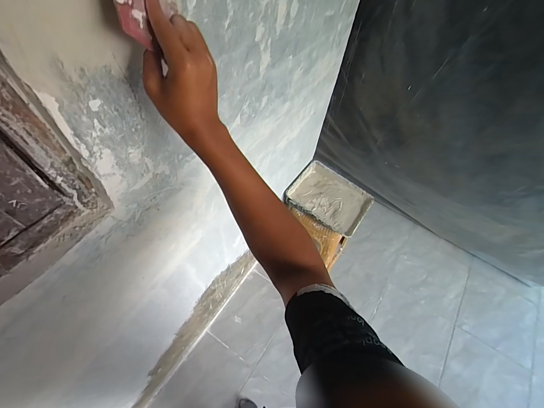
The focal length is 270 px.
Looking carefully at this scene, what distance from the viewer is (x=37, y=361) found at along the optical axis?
44.8cm

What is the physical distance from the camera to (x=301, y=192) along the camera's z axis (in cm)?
132.7

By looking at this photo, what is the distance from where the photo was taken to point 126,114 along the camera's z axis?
0.355m

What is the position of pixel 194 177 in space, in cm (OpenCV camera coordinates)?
(-16.0, -5.4, 56.0)

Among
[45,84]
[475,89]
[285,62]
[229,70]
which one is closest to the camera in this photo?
[45,84]

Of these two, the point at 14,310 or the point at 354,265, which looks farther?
the point at 354,265

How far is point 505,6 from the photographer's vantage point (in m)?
0.687

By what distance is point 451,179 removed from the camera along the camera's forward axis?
1.283m

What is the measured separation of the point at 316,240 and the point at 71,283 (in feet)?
3.385

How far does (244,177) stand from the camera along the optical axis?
34.9 cm

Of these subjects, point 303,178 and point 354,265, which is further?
point 354,265

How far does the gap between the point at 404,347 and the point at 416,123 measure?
1063 millimetres

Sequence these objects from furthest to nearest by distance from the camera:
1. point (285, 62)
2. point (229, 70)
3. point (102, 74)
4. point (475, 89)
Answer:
1. point (475, 89)
2. point (285, 62)
3. point (229, 70)
4. point (102, 74)

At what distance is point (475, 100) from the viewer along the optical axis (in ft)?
3.045

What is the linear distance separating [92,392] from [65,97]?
733 mm

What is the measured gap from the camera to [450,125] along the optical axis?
3.454 ft

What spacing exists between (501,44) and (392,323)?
1.250 m

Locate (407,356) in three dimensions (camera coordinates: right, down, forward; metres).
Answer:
(0.655, 0.740, 1.315)

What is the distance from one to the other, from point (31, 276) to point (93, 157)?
185mm

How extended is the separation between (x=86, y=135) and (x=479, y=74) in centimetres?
107.5

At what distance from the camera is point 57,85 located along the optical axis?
0.892ft

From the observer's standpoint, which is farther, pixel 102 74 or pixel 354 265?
pixel 354 265

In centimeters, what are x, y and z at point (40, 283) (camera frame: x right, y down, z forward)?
(-31.7, 10.9, 37.2)
